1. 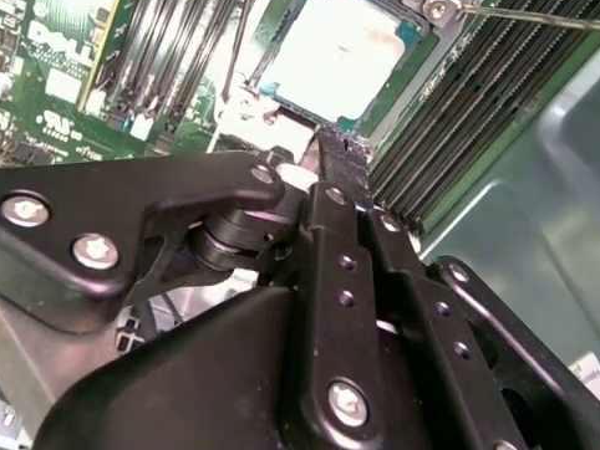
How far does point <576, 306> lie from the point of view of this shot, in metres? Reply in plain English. Point <576, 306> sits 0.164 m from the camera.
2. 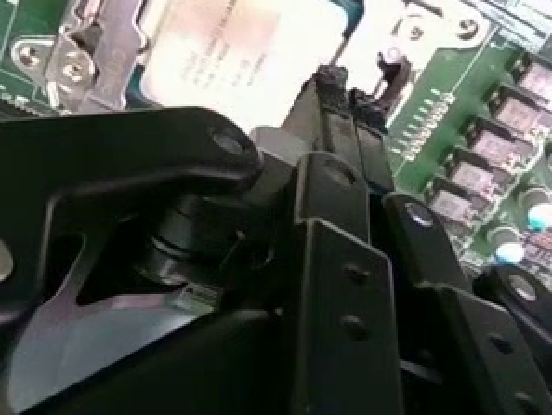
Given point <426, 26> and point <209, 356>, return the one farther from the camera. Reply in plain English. Checking point <426, 26> against point <209, 356>, the farther from the camera turns out to be point <426, 26>.
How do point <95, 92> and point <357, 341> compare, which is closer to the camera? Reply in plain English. Checking point <95, 92> against point <357, 341>, the one with less depth is point <357, 341>.
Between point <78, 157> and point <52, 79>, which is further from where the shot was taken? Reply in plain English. Between point <52, 79> and point <78, 157>, the one lying at greater depth is point <52, 79>.
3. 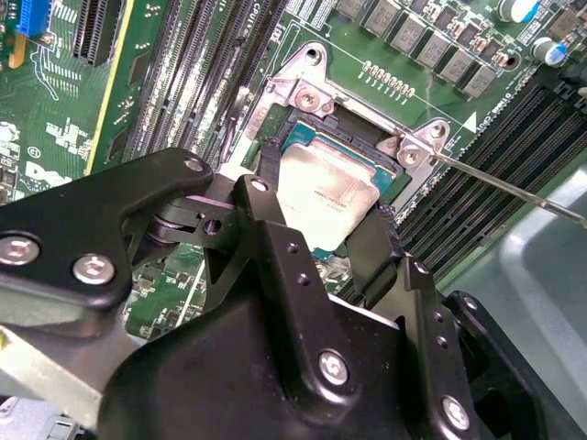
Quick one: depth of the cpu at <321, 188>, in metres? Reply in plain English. The range from the camera to the cpu at <321, 188> is 0.145 m.
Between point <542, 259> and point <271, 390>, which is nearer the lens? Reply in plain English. Comparing point <271, 390> with point <542, 259>, the nearer to the camera is point <271, 390>.
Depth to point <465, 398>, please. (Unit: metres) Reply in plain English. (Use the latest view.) The camera's distance to point <465, 398> comes out to 0.072 m.
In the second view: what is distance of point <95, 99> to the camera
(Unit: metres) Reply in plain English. Point <95, 99> has a depth from the camera of 0.186 m.
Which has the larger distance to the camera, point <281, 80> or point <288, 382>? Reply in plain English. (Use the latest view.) Measured from the camera, the farther of point <281, 80> and point <288, 382> is point <281, 80>.
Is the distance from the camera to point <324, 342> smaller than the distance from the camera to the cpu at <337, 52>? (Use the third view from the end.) yes
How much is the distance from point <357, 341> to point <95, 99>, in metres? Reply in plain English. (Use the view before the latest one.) The Euclidean distance from point <357, 341> to point <95, 99> measures 0.125 m.
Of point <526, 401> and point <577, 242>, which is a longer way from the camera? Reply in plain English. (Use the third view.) Of point <526, 401> and point <577, 242>, the one farther from the camera is point <577, 242>.
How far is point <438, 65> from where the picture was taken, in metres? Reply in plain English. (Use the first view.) The z-distance from the camera to point <438, 65> is 0.199 m.
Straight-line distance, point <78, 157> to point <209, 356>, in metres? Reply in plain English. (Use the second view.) The real-world distance between point <78, 157> and point <209, 356> is approximately 0.031 m.
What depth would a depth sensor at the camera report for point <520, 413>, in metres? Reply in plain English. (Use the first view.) Looking through the camera, point <520, 413> is about 0.101 m away.
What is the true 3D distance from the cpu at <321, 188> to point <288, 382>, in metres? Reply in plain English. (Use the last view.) distance from the cpu at <321, 188> to point <288, 382> is roughly 0.094 m
